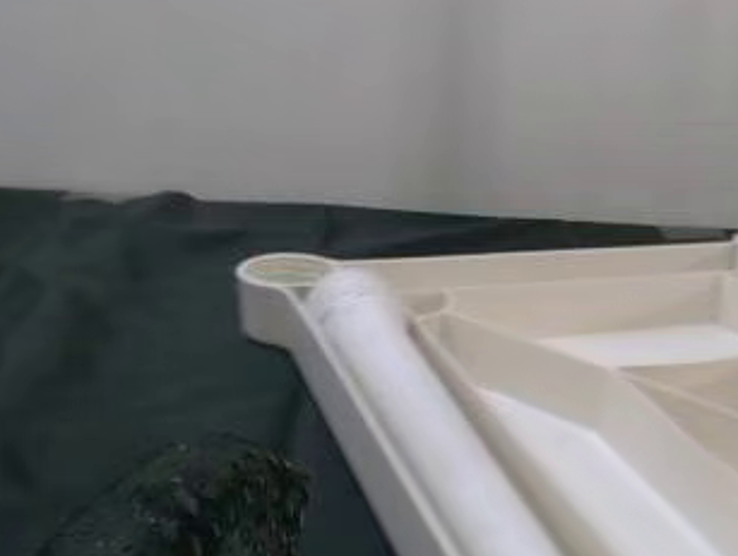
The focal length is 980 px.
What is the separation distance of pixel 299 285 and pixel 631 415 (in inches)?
7.19

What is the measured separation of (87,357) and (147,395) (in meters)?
0.052

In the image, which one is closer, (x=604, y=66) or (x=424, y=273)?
(x=424, y=273)

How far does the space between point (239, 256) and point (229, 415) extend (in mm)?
223

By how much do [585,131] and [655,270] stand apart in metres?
0.239

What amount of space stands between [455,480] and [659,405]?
0.407 ft

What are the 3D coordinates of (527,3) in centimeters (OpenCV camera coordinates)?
(12.0, -20.4, 74.4)

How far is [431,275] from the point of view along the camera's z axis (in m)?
0.508

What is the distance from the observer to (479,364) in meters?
0.453

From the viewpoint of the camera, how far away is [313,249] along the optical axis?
68.0 centimetres

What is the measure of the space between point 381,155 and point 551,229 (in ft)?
0.472

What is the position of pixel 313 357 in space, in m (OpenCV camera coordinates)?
(-0.024, 0.036, 0.447)

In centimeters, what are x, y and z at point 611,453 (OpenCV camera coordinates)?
(10.2, 7.4, 40.1)

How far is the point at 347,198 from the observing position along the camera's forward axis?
79.0 cm

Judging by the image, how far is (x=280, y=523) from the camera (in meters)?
0.098

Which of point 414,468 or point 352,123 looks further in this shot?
point 352,123

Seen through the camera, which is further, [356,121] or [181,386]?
[356,121]

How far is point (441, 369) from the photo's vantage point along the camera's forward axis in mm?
392

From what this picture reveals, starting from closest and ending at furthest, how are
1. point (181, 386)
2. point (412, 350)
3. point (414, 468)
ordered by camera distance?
point (414, 468), point (412, 350), point (181, 386)

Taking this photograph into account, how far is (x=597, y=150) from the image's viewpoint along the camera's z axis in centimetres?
77.6

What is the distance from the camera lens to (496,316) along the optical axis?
512 millimetres

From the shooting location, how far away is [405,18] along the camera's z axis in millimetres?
749

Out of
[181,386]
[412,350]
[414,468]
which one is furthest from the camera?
[181,386]
